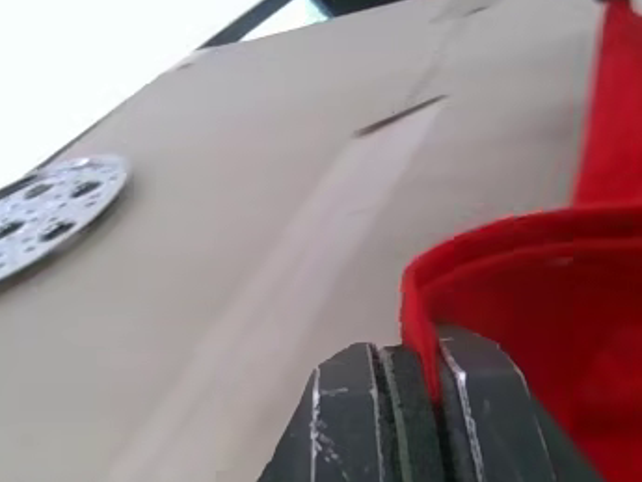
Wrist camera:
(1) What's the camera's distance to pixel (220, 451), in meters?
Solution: About 0.267 m
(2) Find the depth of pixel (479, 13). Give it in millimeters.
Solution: About 598 mm
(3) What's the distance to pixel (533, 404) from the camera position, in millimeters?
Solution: About 69 mm
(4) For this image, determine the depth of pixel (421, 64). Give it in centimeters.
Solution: About 55.2 cm
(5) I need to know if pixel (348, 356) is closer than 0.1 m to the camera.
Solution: Yep
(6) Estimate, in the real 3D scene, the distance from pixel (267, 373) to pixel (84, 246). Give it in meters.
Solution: About 0.246 m
